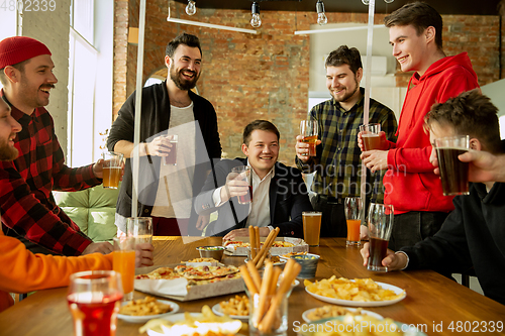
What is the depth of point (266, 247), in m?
1.28
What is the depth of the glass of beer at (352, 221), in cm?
184.5
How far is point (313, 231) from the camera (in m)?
1.83
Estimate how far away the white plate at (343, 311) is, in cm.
88.6
